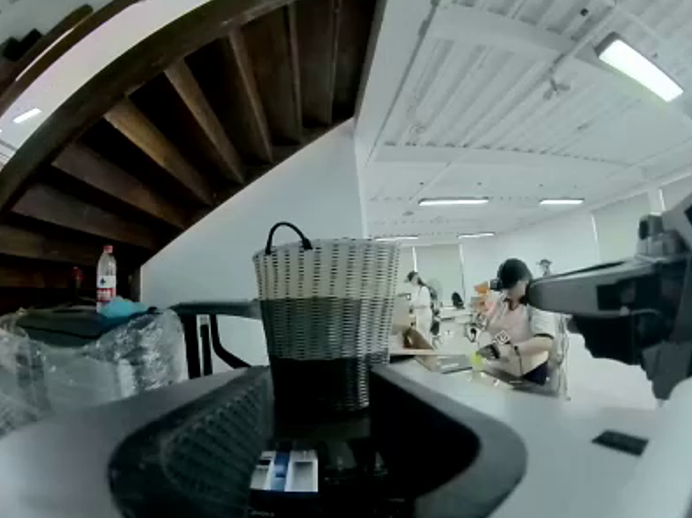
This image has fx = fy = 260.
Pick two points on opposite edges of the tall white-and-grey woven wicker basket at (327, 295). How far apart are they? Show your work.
Real size: about 33.2 cm
Edges: (262, 315), (388, 330)
Size in pixels = sqrt((388 - 262)^2 + (330 - 315)^2) = 127 px
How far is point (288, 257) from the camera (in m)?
0.640
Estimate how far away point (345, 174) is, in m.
2.182
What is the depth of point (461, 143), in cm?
283.6
